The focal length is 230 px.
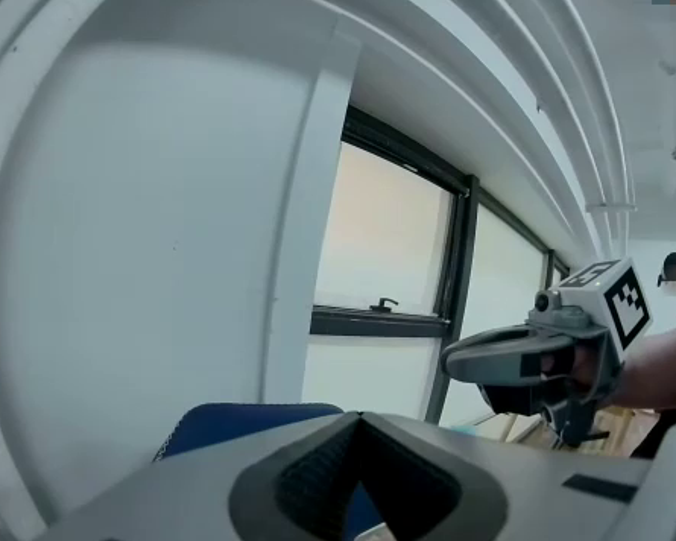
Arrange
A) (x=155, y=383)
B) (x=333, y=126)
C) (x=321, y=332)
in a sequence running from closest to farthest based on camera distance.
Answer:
(x=155, y=383)
(x=333, y=126)
(x=321, y=332)

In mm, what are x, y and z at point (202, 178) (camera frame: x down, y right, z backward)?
(-192, -276, -430)

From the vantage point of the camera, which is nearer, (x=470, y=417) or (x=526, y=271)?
(x=470, y=417)

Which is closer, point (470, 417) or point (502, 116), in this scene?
point (502, 116)

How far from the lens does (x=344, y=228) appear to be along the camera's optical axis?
908mm

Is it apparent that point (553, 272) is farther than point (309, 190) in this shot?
Yes

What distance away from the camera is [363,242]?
37.31 inches

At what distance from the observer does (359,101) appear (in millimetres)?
823

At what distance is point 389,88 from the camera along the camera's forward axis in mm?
740

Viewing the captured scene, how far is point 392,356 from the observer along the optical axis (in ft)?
3.244

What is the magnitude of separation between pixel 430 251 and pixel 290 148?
85.4 cm

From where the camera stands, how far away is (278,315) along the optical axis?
48.2cm

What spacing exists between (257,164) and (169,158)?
18.4 centimetres

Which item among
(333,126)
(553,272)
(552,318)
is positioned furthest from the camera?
(553,272)

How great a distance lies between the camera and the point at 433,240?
1.115 m

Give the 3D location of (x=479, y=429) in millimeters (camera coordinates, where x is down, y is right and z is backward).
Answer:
(1190, 1068, -1306)

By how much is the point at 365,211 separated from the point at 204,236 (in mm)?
655

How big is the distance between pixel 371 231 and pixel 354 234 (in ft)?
0.268

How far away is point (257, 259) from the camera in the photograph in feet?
1.572

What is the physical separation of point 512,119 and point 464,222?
593 millimetres

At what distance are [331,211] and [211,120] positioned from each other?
0.527 meters

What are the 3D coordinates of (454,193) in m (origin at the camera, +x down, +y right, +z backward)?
(-0.421, 0.612, -1.117)

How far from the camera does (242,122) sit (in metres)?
0.456
